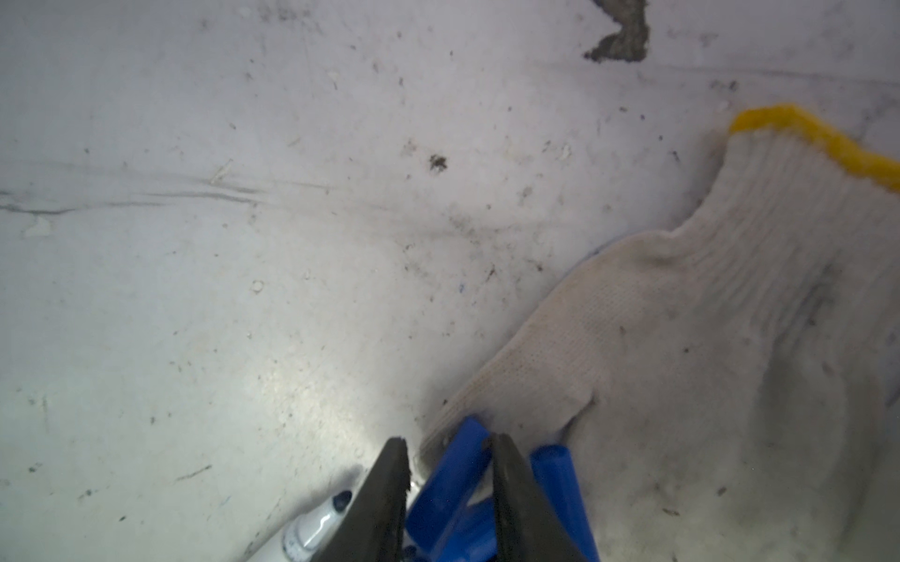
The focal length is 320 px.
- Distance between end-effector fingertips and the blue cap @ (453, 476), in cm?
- Measured from the fingertips, the blue cap @ (453, 476) is 0.8 centimetres away.
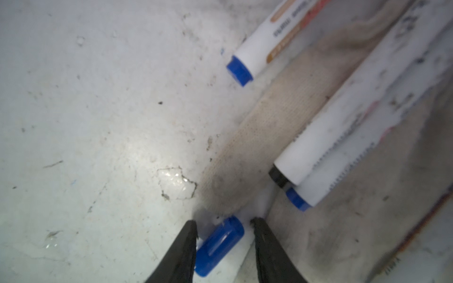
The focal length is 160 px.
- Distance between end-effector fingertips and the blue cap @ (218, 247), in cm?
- Measured from the fingertips, the blue cap @ (218, 247) is 0.9 centimetres away.
